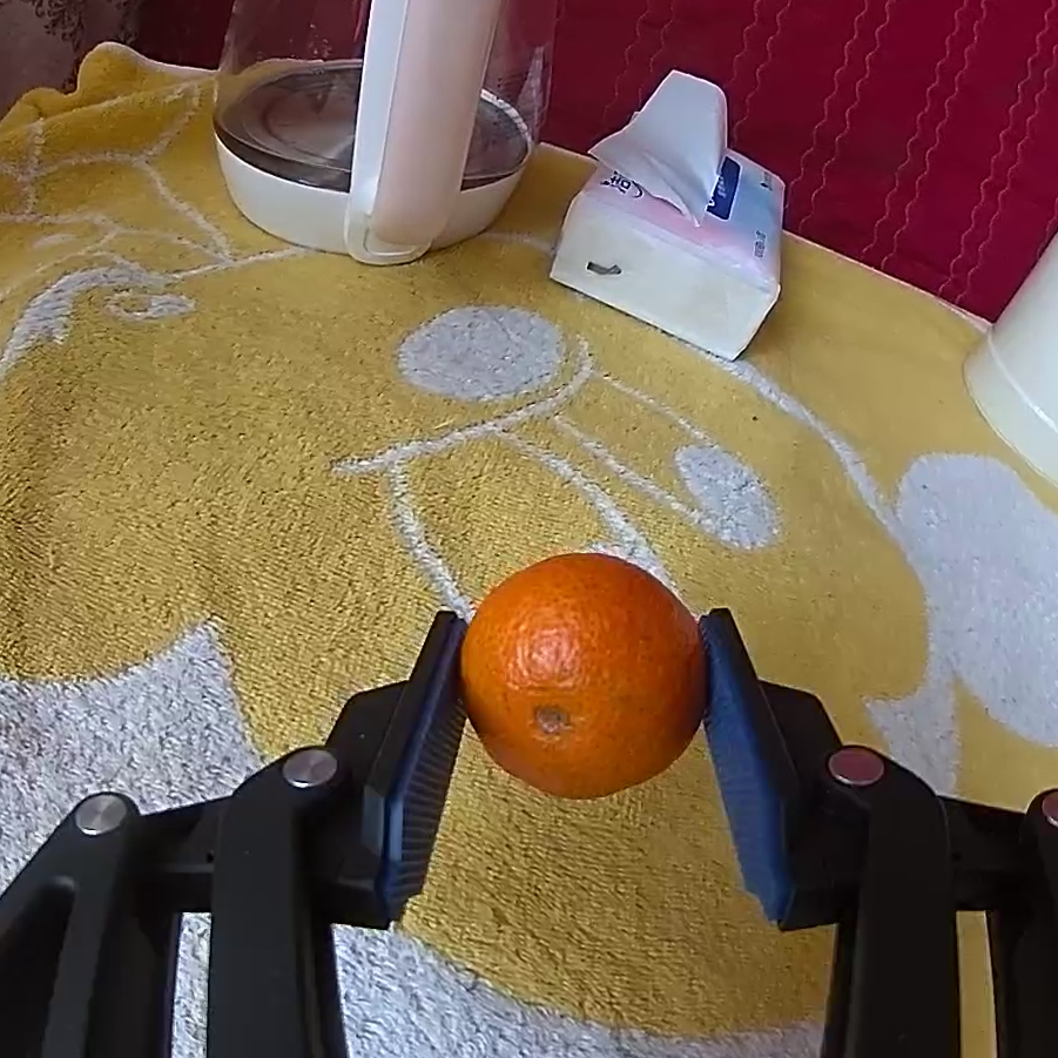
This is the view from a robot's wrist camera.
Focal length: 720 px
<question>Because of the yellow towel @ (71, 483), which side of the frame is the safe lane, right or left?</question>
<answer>Right.</answer>
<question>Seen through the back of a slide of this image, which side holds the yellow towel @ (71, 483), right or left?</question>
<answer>Right.</answer>
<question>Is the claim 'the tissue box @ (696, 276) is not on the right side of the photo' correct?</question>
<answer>No.</answer>
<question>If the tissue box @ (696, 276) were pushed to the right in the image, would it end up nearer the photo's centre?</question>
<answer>No.</answer>
